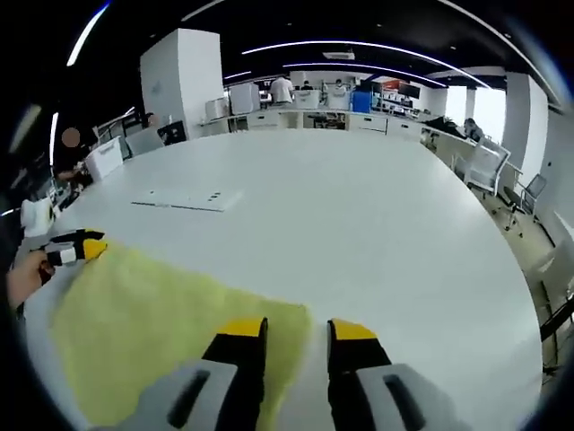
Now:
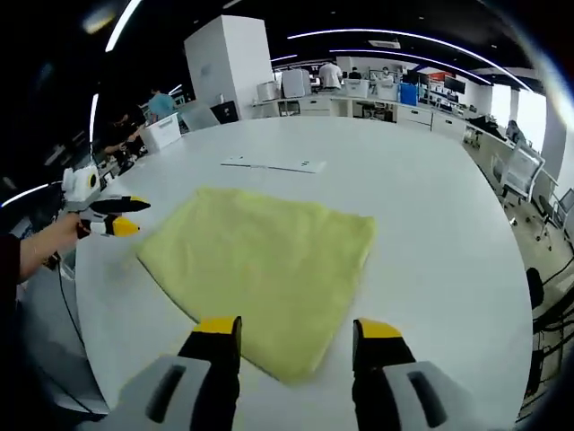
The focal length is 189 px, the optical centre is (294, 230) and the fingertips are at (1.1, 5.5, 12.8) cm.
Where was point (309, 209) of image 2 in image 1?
[197, 287]
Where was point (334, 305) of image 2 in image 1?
out of view
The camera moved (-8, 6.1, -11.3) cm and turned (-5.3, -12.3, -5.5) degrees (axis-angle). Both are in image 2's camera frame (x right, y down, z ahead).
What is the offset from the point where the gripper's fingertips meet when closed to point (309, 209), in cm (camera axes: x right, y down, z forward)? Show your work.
Same point in image 1: (197, 287)
Lens distortion: too large to triangulate
Depth by eye ~ 28.3 cm
Right of the camera = (x - centre x) * depth / focal length = (309 - 294) * 28.3 / 189 = 2.2 cm
Down from the camera = (y - centre y) * depth / focal length = (209 - 230) * 28.3 / 189 = -3.1 cm
Offset = (right, down, depth) - fingertips = (2.2, -3.1, 28.3) - (1.1, 5.5, 12.8) = (1.1, -8.6, 15.5) cm
Between the fingers? no
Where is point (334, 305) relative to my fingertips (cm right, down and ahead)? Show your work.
Same point in image 1: out of view, so can't triangulate
Depth by eye ~ 17.0 cm
Right of the camera ~ 3.8 cm
Down from the camera ~ 7.3 cm
Offset = (right, down, depth) - fingertips = (3.8, 7.3, 17.0) - (1.1, 5.5, 12.8) = (2.7, 1.8, 4.2) cm
Between the fingers? no
